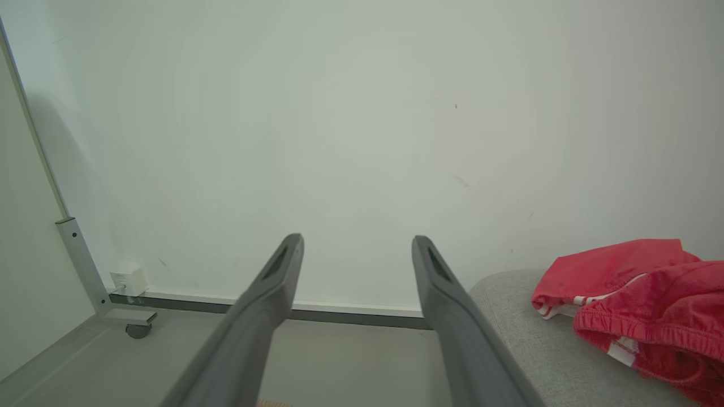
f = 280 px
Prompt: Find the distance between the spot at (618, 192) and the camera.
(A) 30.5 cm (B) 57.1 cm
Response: (B) 57.1 cm

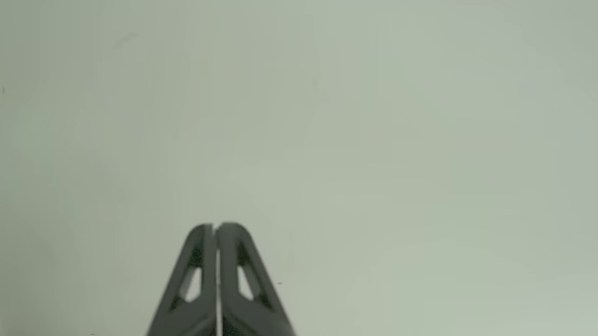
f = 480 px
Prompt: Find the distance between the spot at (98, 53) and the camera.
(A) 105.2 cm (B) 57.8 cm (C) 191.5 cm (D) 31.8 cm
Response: (B) 57.8 cm

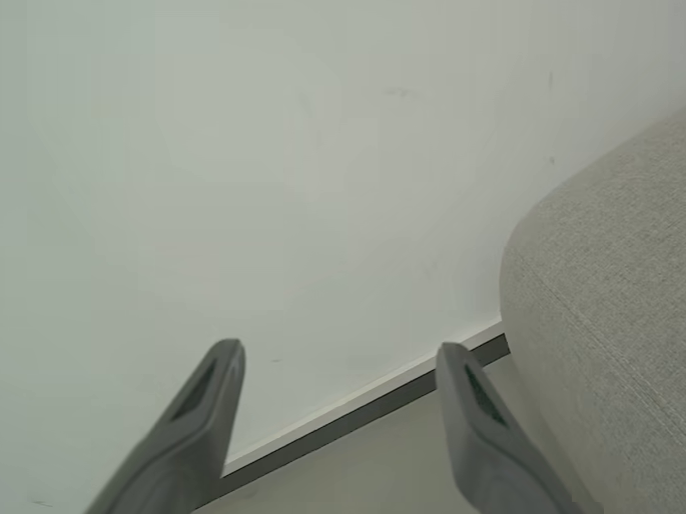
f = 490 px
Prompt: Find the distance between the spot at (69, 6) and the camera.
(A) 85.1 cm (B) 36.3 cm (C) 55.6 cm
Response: (C) 55.6 cm

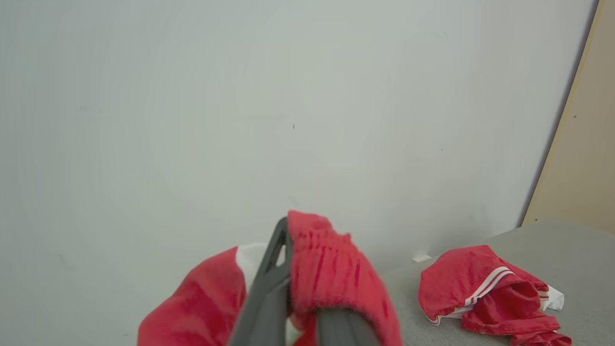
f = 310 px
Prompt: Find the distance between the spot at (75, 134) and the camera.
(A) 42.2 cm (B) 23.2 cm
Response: (A) 42.2 cm

